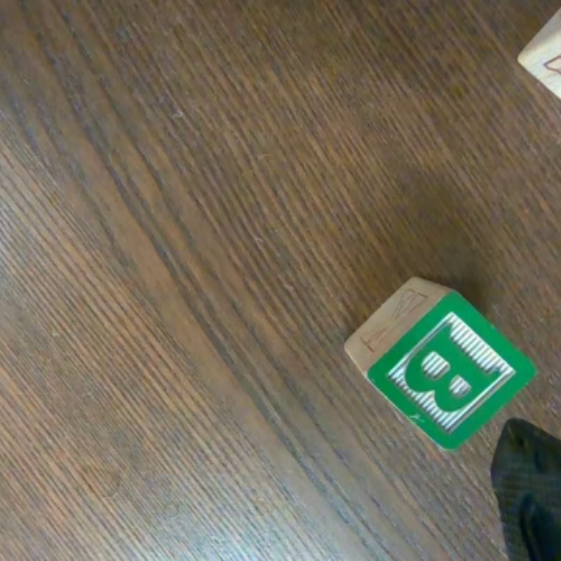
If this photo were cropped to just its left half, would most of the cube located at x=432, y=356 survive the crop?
No.

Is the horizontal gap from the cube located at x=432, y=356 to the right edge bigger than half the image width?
No.

